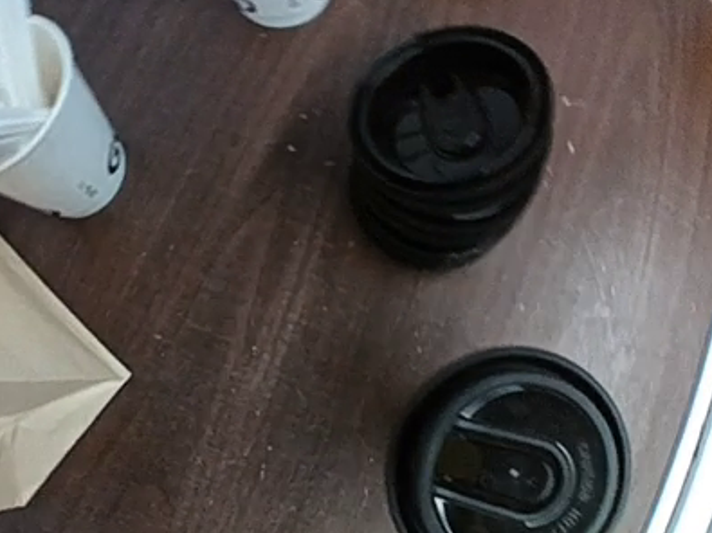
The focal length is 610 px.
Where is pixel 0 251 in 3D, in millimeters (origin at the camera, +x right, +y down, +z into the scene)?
(-210, -10, 317)

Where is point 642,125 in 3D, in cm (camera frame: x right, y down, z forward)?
(18.4, -9.0, 35.2)

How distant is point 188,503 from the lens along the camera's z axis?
305 millimetres

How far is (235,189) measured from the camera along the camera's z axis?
344 mm

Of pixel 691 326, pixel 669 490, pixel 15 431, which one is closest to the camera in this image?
pixel 15 431

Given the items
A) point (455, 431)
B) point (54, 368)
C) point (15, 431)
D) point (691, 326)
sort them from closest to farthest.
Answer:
point (455, 431)
point (54, 368)
point (15, 431)
point (691, 326)

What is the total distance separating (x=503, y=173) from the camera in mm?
230

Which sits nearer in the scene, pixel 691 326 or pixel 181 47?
pixel 691 326

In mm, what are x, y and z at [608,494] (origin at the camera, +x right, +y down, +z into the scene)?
(87, 76, 184)

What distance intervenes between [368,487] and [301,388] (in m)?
0.064

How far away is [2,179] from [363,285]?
19.5cm

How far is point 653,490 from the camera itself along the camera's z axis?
0.303 metres

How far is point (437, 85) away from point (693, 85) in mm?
215

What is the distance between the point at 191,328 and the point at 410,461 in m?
0.176

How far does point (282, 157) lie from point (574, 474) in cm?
23.9

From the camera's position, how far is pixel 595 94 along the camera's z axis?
357mm

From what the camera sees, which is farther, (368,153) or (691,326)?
(691,326)

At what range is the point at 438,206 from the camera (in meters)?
0.243

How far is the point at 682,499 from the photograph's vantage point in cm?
30.1

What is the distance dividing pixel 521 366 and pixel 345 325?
14.0 cm

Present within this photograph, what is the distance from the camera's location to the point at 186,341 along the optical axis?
32.5 cm

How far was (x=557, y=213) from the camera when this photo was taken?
0.339 m

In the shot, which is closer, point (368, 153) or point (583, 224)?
point (368, 153)
